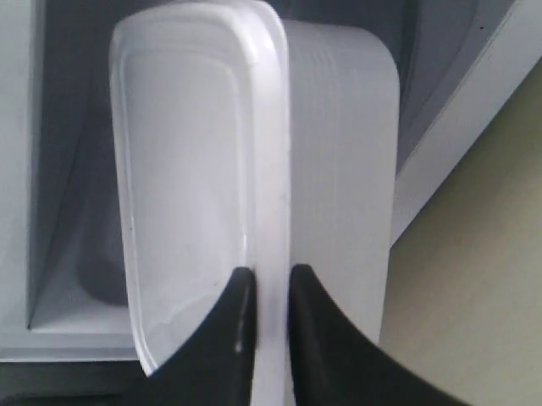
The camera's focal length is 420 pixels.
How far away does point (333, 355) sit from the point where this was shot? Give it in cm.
7.4 centimetres
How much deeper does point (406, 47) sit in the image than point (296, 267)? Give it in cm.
12.6 centimetres
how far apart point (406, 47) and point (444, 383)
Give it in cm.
19.4 centimetres
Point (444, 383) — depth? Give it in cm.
24.1 centimetres
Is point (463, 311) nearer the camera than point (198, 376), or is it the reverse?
point (198, 376)
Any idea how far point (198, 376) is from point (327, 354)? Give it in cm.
2.3 centimetres
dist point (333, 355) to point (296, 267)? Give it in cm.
4.2 centimetres
